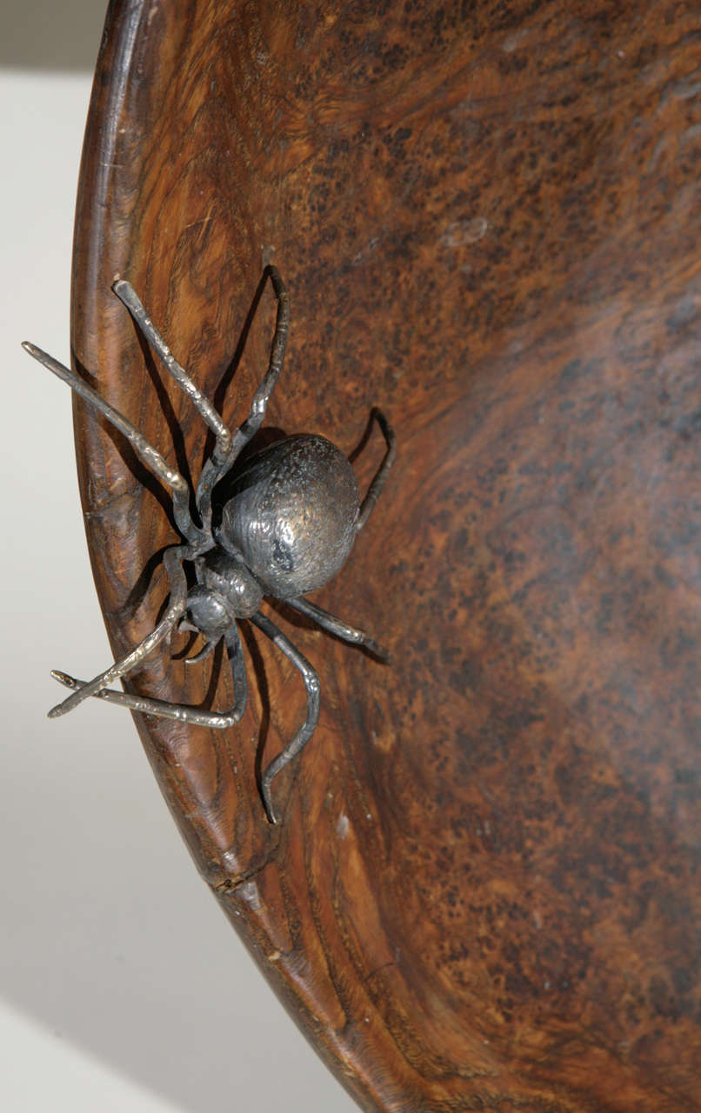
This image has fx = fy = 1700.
[request] Before I go further, how long is the metal spider sculpture seen at (240,537)? Reply in plain English.
[reply] I make the metal spider sculpture seen at (240,537) about 0.090 m.
